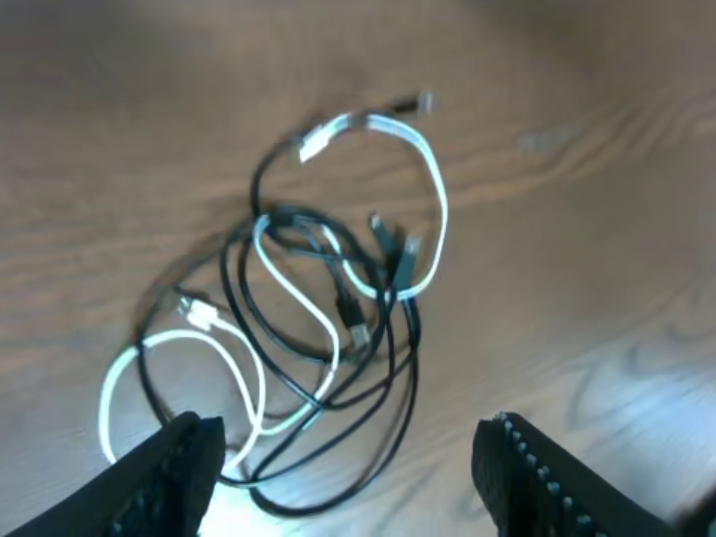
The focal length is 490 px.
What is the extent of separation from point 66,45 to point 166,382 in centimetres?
21.1

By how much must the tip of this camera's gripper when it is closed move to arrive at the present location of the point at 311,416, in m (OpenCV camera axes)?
(-0.030, 0.070, 0.242)

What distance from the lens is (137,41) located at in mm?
302

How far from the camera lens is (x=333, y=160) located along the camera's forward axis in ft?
1.174

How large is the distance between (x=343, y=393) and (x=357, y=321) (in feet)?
0.172

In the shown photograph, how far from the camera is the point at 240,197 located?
1.067ft

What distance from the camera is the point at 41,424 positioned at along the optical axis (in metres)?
0.266

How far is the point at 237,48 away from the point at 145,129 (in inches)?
3.43

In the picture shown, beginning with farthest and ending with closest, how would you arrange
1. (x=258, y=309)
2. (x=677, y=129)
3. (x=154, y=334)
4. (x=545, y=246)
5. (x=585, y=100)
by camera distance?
(x=677, y=129), (x=585, y=100), (x=545, y=246), (x=258, y=309), (x=154, y=334)

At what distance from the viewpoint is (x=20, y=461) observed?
10.26 inches

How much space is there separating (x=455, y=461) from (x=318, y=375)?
0.142 m

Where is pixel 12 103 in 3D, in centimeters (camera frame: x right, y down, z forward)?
(-19.6, -9.4, 27.0)

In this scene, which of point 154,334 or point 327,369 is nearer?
point 154,334

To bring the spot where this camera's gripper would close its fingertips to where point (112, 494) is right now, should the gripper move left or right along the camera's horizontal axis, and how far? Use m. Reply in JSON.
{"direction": "left", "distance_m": 0.030}

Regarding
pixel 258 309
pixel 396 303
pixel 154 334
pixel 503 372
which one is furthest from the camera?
pixel 503 372

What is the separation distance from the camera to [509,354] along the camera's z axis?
1.386 feet

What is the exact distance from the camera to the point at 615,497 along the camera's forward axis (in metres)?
0.064

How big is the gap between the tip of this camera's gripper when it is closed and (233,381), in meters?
0.237

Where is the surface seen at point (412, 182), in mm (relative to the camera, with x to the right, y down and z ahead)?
(43, -68, 388)

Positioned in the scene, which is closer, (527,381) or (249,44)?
(249,44)

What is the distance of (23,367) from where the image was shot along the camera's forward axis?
26.4 centimetres

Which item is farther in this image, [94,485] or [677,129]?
[677,129]

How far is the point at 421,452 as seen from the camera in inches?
14.82

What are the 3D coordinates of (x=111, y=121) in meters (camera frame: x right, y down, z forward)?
(-0.151, -0.090, 0.292)

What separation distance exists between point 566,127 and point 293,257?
1.018 ft

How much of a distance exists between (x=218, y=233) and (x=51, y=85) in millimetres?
128

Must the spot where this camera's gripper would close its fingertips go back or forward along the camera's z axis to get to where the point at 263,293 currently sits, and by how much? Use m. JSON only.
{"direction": "forward", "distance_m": 0.233}
